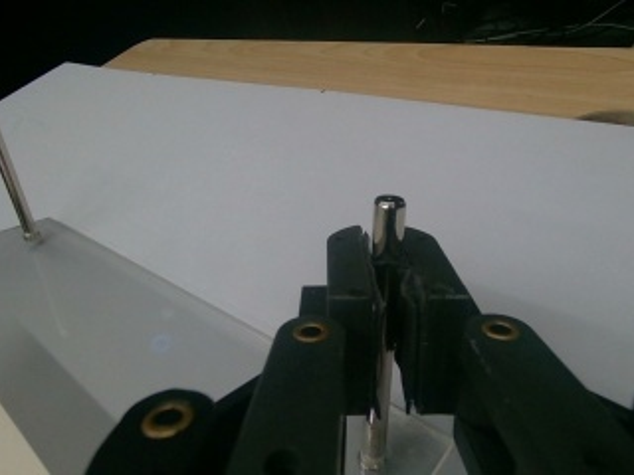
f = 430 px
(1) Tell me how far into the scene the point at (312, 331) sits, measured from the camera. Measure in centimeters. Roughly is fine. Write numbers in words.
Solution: Seven centimetres
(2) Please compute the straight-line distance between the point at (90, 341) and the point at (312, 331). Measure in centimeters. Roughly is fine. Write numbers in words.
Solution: Fourteen centimetres
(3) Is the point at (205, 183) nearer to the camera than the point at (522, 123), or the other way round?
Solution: The point at (522, 123)
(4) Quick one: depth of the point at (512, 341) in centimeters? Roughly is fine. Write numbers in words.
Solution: Six centimetres
